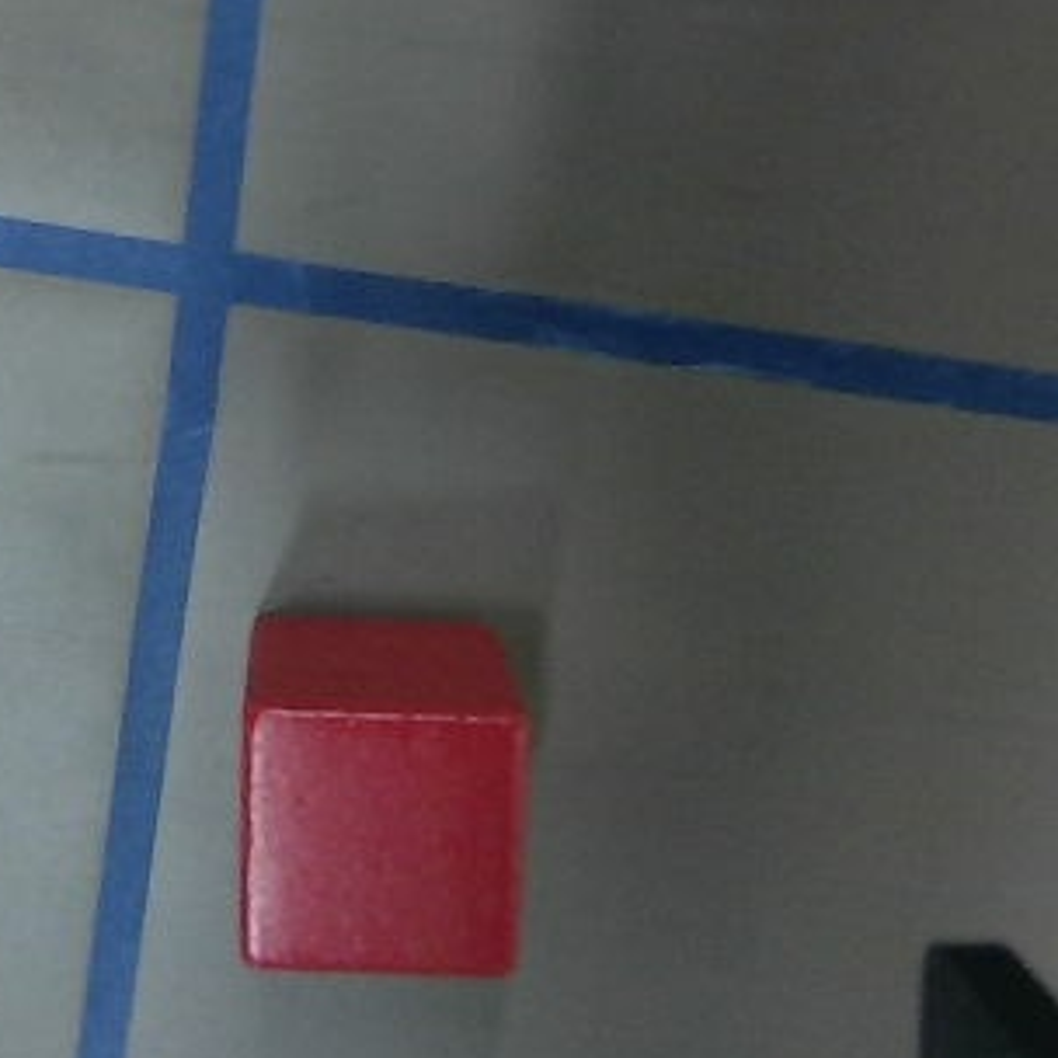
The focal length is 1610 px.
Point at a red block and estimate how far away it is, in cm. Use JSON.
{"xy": [388, 729], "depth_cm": 26.3}
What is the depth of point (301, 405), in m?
0.306
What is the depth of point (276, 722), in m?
0.263
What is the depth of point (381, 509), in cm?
31.0
